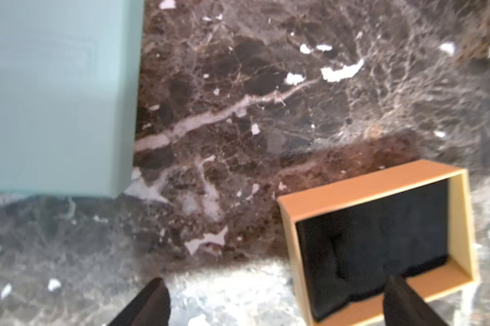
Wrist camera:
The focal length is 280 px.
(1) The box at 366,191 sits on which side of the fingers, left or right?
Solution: Right
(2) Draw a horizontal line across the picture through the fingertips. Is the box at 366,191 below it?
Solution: No
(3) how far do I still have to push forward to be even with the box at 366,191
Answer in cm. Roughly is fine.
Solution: 3cm
